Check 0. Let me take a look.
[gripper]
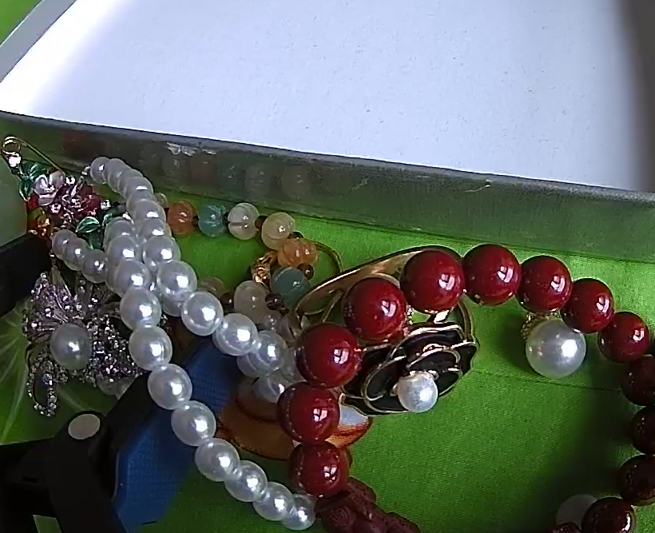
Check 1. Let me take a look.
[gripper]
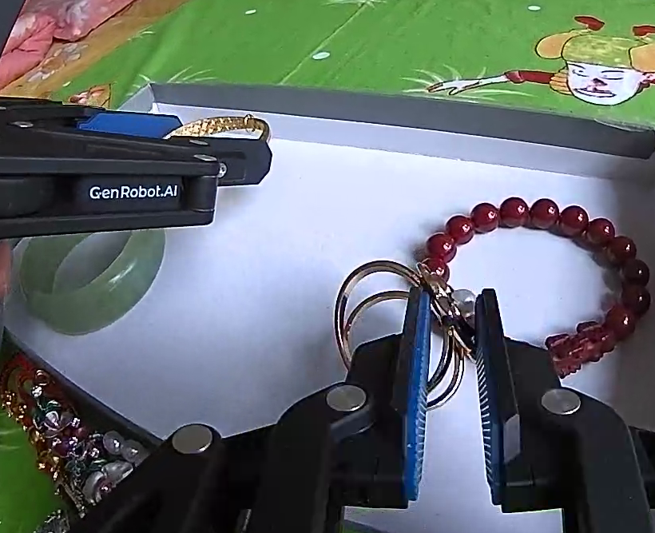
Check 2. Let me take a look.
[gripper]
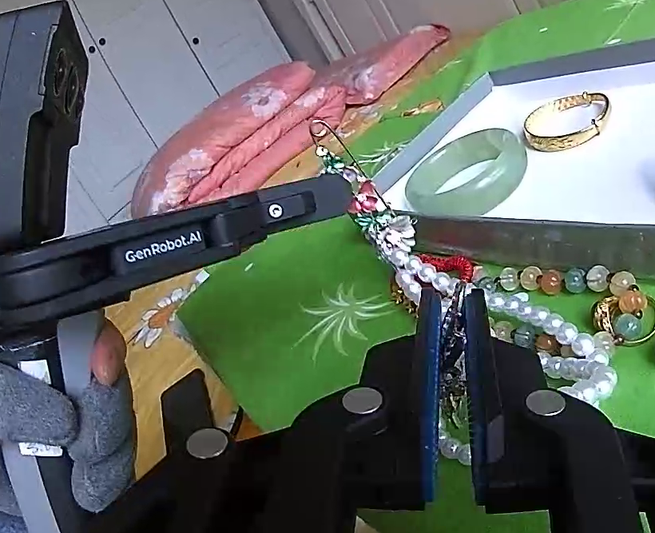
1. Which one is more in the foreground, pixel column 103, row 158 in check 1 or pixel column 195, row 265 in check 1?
pixel column 103, row 158 in check 1
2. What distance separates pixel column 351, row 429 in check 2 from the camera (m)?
0.080
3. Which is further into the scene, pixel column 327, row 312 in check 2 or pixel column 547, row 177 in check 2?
pixel column 327, row 312 in check 2
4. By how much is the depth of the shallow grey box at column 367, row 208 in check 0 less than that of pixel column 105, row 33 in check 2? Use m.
1.855
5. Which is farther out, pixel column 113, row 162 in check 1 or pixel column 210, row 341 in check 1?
pixel column 210, row 341 in check 1
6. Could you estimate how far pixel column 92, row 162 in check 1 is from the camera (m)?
0.119
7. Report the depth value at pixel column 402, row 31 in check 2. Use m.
1.639
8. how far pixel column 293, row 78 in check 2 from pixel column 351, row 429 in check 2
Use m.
1.443
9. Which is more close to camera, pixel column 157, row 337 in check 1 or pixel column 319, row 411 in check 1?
pixel column 319, row 411 in check 1
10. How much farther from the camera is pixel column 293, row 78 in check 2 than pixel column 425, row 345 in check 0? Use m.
1.306
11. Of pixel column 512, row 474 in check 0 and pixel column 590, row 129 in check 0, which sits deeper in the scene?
pixel column 590, row 129 in check 0
